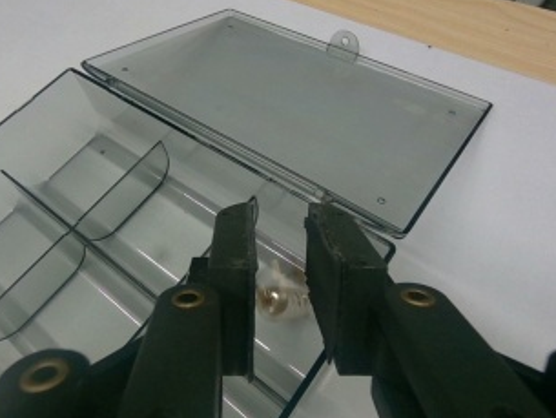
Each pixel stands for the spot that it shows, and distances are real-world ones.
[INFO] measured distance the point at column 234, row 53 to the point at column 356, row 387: 208 millimeters
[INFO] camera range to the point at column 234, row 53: 258 millimeters
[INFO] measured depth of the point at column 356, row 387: 153 millimeters
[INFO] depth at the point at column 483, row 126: 214 millimeters
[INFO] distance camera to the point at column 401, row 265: 178 millimeters
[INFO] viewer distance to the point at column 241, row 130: 223 millimeters
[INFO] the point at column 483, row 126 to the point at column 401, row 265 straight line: 92 millimeters
